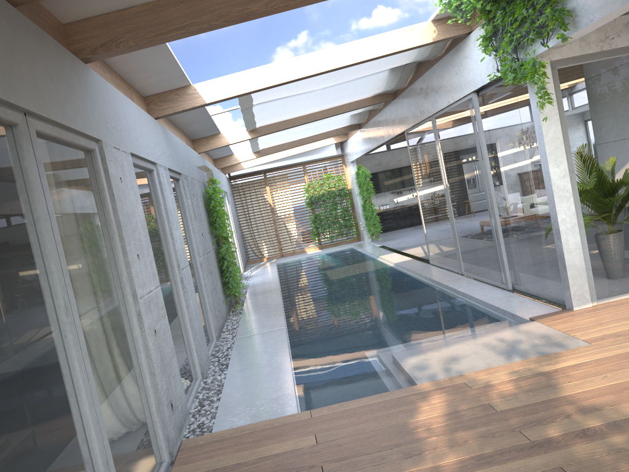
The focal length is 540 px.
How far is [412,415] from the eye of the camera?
4074mm

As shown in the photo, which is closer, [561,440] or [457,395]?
[561,440]

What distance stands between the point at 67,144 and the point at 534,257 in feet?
17.8

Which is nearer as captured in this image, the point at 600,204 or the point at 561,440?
the point at 561,440

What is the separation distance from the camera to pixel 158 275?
17.3 feet

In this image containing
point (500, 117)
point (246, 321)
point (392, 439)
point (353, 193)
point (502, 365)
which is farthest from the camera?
point (353, 193)

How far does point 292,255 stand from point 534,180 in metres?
13.4

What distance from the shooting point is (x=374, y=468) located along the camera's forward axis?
342 centimetres

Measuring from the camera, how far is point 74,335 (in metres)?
2.86

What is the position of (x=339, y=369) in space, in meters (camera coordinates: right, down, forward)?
(0.27, 1.42, 5.80)

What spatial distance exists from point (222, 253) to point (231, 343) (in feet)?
7.73

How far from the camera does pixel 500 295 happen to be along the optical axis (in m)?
7.28

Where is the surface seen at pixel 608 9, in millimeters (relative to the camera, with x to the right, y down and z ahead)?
(2352, -1811, 4358)

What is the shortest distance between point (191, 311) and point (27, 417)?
3.92 metres

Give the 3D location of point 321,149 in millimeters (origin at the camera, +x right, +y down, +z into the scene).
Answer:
(247, -3015, 19027)

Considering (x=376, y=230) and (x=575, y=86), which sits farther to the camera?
(x=376, y=230)

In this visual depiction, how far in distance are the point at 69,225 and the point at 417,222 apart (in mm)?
18174

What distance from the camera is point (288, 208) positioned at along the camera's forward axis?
19.1 meters

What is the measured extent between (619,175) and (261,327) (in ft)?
16.9

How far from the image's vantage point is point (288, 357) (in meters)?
6.36

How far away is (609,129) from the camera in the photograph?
19.2ft

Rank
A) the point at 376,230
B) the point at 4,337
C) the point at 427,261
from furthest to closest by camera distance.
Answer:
the point at 376,230, the point at 427,261, the point at 4,337

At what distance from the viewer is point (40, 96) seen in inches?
118
